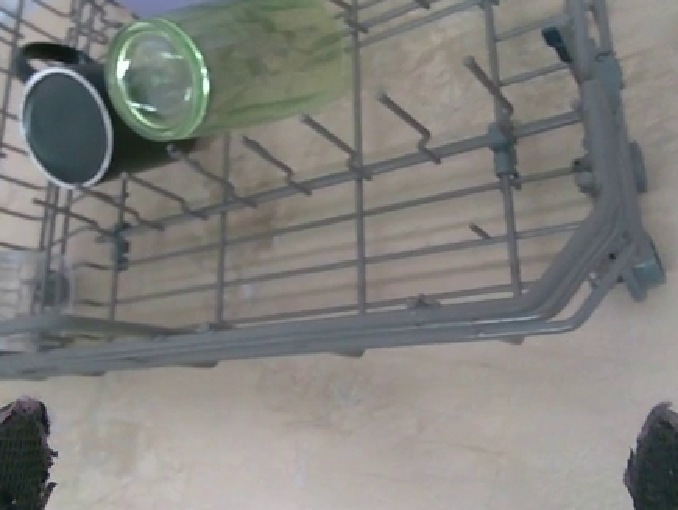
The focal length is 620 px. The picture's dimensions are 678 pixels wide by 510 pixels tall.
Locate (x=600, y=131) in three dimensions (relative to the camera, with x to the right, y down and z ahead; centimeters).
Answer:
(7.6, -3.6, 17.6)

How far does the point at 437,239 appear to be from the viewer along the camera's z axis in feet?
1.213

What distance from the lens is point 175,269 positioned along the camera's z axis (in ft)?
1.588

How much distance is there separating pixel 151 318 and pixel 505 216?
292mm

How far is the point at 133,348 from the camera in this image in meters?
0.257

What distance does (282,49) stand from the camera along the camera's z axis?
343 millimetres

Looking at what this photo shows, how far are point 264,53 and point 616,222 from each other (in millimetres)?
217

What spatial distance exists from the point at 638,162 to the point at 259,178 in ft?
0.857

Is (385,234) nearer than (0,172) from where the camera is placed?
Yes

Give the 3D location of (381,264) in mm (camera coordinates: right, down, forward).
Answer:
(26, 6, 387)

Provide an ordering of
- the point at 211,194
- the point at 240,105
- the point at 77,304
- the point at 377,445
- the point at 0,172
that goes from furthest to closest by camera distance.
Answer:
the point at 0,172
the point at 77,304
the point at 211,194
the point at 377,445
the point at 240,105

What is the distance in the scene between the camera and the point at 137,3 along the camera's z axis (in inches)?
16.28

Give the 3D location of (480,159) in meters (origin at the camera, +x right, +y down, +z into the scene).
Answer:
(0.085, -0.057, 0.366)

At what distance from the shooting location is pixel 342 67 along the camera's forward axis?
0.408m

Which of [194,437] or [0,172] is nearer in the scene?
[194,437]

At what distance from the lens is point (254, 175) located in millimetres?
463

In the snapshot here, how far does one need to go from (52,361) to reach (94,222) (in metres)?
0.256

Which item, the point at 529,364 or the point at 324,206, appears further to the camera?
the point at 324,206

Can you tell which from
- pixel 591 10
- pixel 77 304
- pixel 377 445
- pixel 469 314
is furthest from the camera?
pixel 77 304

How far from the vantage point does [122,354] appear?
0.265m

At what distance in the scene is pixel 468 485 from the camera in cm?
32.8

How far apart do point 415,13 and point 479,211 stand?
0.504ft

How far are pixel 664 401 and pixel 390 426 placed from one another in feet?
0.475
